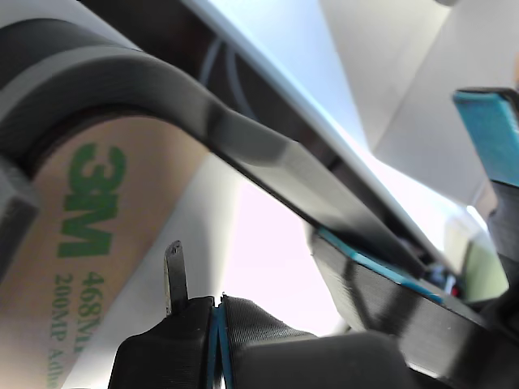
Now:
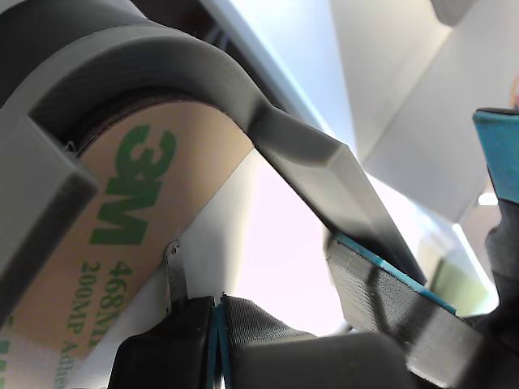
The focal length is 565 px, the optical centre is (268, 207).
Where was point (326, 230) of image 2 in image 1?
[309, 226]
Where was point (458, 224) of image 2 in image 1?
[472, 206]
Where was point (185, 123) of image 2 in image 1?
[133, 137]
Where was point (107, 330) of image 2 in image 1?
[90, 336]
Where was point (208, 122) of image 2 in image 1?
[156, 134]
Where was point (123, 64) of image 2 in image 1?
[69, 88]
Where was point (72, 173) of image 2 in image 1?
[12, 197]
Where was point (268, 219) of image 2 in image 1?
[240, 219]
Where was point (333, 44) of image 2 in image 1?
[327, 36]
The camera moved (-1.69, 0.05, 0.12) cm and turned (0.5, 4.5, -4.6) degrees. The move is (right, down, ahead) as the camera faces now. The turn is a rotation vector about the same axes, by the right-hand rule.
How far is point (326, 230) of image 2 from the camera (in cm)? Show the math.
Same point in image 1: (309, 226)
Lens distortion: small
Without the rotation = (309, 226) rotated by (-0.5, -4.5, 4.6) degrees = (263, 232)
Shift in x = 263 - 326 = -63 px
Pixels from centre = 263 - 268 = -5 px
Depth = (focal length * move right - pixels from centre * move ahead) / shift = (565 * (-1.69) - (-5) * 0.12) / (-63) = (-954.85 - (-0.6)) / (-63) = -954.25 / (-63) = 15.1 cm
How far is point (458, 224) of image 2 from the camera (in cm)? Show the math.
Same point in image 1: (472, 206)
Lens distortion: too large to triangulate
Estimated depth ~ 29.4 cm
